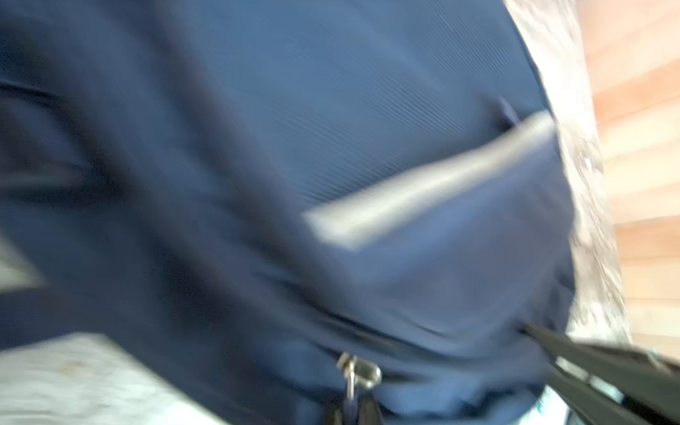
- deeper object, pixel (634,215) vs pixel (610,311): pixel (634,215)
- more distant of pixel (657,42) / pixel (388,87): pixel (657,42)
- closest to lens, pixel (625,132) or pixel (37,366): pixel (37,366)
- camera-to-pixel (166,404) distance: 15.0 cm
- estimated 3D distance, pixel (625,132) to pixel (657,42): 14.0 cm
